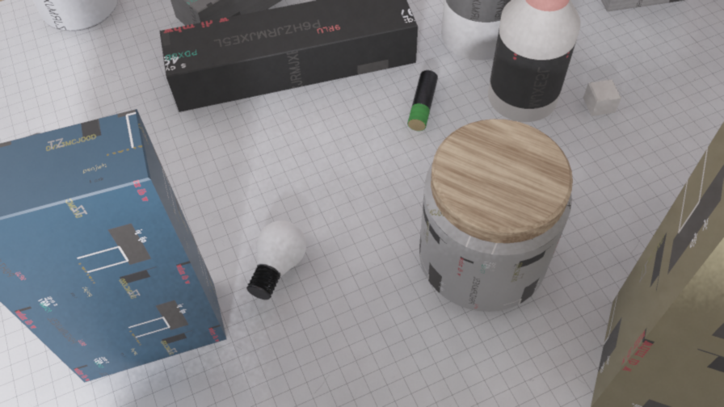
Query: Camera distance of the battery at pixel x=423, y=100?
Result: 21.1 inches
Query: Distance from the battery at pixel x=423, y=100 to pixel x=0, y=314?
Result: 12.7 inches
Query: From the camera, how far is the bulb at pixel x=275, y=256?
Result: 17.8 inches
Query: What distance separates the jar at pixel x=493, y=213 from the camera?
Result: 15.0 inches
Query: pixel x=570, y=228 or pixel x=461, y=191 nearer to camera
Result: Pixel x=461, y=191
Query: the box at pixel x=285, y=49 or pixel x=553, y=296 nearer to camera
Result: Pixel x=553, y=296
